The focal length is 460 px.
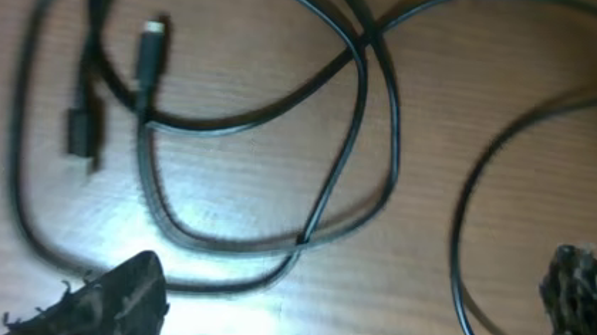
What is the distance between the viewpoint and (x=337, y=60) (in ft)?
0.720

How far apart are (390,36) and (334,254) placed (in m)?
0.113

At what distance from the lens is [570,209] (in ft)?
0.776

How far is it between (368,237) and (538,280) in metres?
0.097

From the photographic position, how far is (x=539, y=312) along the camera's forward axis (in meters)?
0.246

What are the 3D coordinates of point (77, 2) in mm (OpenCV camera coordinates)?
(-99, -75, 213)

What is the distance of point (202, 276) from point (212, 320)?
0.024 meters

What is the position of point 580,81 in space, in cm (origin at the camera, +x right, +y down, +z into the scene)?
(14.8, -4.5, 22.4)

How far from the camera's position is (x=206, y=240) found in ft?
0.770

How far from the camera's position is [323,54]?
22.0cm

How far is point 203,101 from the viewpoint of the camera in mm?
223

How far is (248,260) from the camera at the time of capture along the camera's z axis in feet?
0.778

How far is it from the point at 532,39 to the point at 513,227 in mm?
100

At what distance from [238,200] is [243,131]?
3.4cm

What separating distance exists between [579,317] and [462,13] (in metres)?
0.171

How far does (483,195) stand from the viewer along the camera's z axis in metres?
0.234

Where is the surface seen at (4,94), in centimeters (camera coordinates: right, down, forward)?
(-13.2, -3.4, 22.0)

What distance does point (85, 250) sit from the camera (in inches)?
9.22
